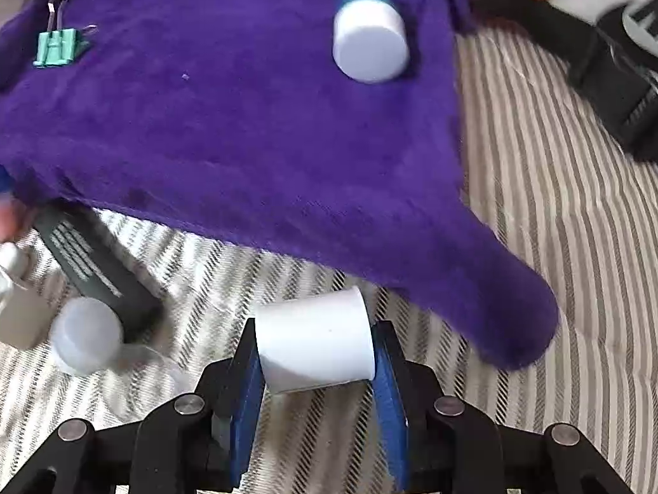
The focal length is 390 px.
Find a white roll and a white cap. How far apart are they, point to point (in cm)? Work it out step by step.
White roll: pixel (316, 339), depth ≈ 10.5 cm
White cap: pixel (87, 337), depth ≈ 10.7 cm
Gap in the image plane ≈ 7.4 cm
Depth gap = 10.7 - 10.5 = 0.2 cm
Distance = sqrt(gap in the image plane^2 + depth gap^2) = sqrt(7.4^2 + 0.2^2) = 7.4 cm
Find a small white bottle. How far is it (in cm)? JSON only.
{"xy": [369, 32], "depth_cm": 16.4}
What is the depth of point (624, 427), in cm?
10.4
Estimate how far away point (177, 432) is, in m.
0.07
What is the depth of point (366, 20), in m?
0.16
